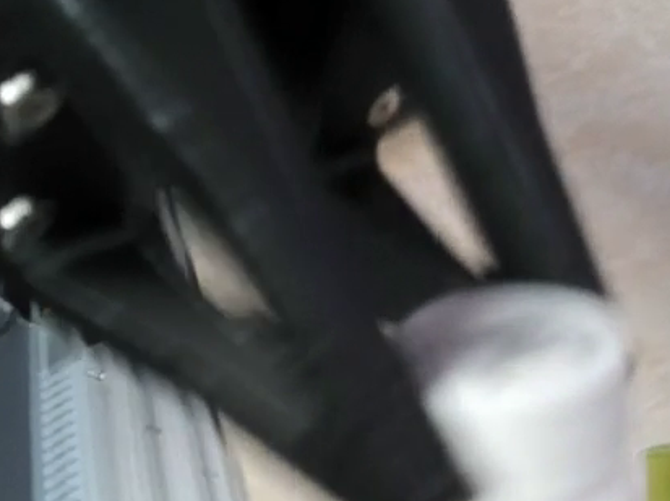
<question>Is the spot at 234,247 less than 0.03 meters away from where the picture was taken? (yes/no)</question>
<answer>No.</answer>
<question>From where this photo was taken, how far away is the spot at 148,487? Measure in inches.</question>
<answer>19 inches.</answer>
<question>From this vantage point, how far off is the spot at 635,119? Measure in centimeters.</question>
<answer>That's 56 centimeters.</answer>
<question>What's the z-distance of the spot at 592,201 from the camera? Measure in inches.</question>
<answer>The camera is 21 inches from the spot at 592,201.</answer>
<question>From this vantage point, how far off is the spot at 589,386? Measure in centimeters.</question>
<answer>7 centimeters.</answer>
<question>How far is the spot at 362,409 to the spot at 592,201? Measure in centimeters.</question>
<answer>My estimate is 48 centimeters.</answer>
